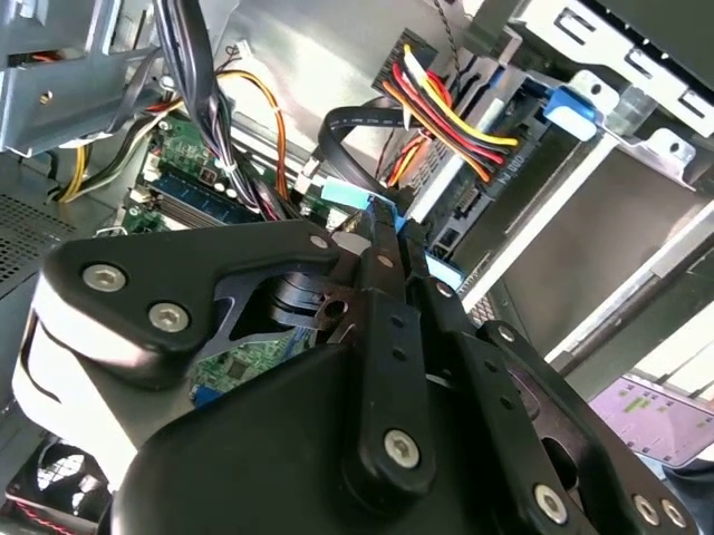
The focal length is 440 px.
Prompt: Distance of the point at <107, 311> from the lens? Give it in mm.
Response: 66 millimetres.

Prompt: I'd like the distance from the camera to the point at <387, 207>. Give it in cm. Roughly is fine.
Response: 16 centimetres.

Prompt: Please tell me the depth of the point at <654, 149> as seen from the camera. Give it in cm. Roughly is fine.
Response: 15 centimetres.

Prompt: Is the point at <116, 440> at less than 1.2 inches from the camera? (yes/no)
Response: No.

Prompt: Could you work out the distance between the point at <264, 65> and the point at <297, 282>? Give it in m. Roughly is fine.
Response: 0.23 metres.

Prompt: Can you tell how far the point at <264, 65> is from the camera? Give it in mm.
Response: 288 millimetres.

